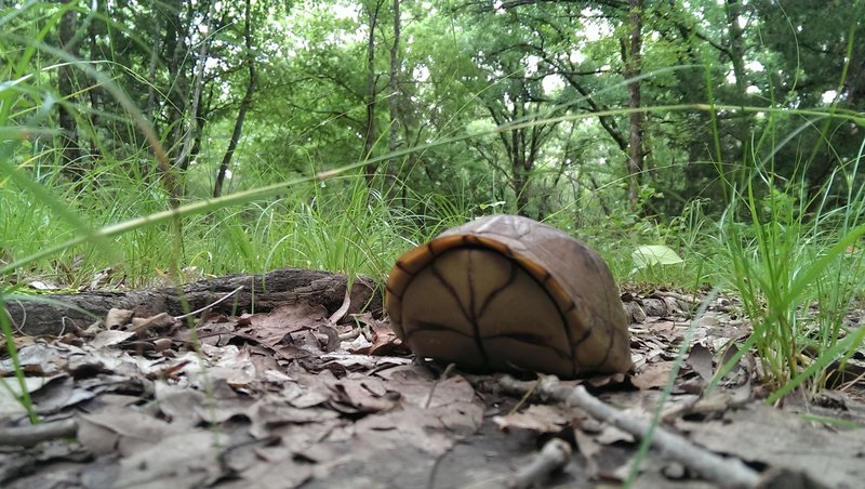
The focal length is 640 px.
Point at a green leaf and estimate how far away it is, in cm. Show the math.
Position in the image: (654, 256)
Edges: (631, 255), (682, 260)
Size in the image = sqrt((682 - 631)^2 + (260 - 255)^2) = 51 px
True size: about 5.5 cm
Distance = focal length * true size / size in the image = 640 * 5.5 / 51 = 69.0 cm
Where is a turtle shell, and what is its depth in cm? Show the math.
Position in the image: (509, 300)
Edges: (388, 280), (626, 319)
Size in the image = sqrt((626 - 388)^2 + (319 - 280)^2) = 241 px
True size: about 11.5 cm
Distance = focal length * true size / size in the image = 640 * 11.5 / 241 = 30.5 cm
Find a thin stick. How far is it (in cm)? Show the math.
Position in the image: (209, 305)
Edges: (175, 320), (242, 288)
Size in the image = sqrt((242 - 175)^2 + (320 - 288)^2) = 74 px
True size: about 4.6 cm
Distance = focal length * true size / size in the image = 640 * 4.6 / 74 = 39.8 cm
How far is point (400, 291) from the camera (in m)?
0.32
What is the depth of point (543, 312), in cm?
29.7
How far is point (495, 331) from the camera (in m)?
0.31
